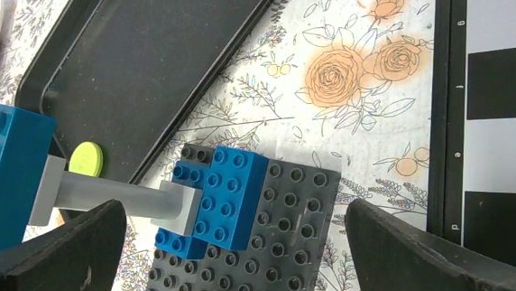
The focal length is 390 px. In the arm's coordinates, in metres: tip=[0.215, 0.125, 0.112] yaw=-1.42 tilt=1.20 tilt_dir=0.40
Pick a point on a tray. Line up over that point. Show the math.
Tray: pixel (168, 4)
Where the gripper would land: (338, 227)
Error right in the image ≈ -0.149 m
Error up in the image ≈ 0.217 m
Image right, in the arm's axes = (cos(yaw), sin(yaw)) = (cos(-1.42), sin(-1.42)) = (0.150, -0.989)
Image up, in the arm's axes = (-sin(yaw), cos(yaw)) = (0.989, 0.150)
Move = error right × image right + error up × image up = -0.149 × (0.150, -0.989) + 0.217 × (0.989, 0.150) = (0.192, 0.180) m
Target = tip + move = (0.215, 0.125) + (0.192, 0.180) = (0.407, 0.305) m
Distance to move = √(0.192² + 0.180²) = 0.263 m
Lined up to begin with (within 0.02 m)? 0.263 ≥ 0.02, so no
